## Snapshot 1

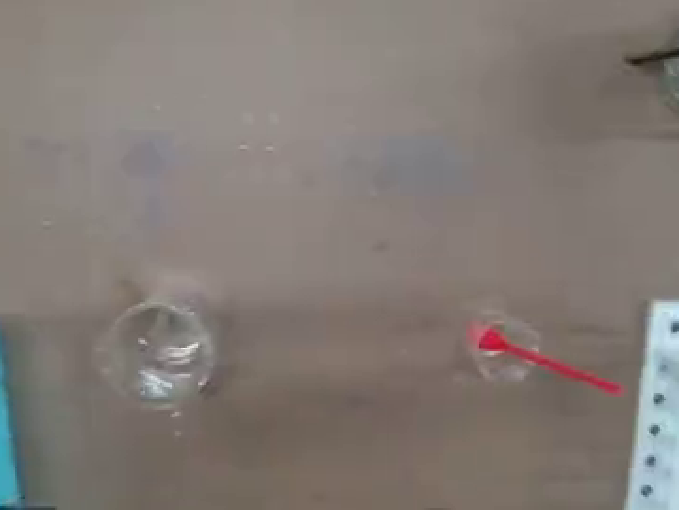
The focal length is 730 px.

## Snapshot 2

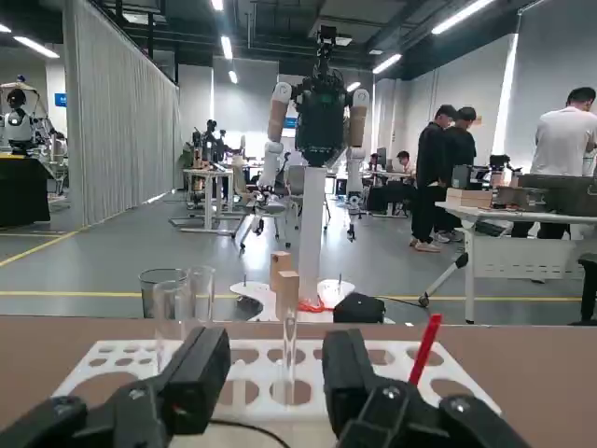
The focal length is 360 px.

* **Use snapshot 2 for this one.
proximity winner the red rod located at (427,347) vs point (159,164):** The red rod located at (427,347)
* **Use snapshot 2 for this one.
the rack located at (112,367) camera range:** 0.196m
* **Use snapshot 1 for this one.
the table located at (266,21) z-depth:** 0.583m
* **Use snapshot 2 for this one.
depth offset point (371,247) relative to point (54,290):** 1.822m
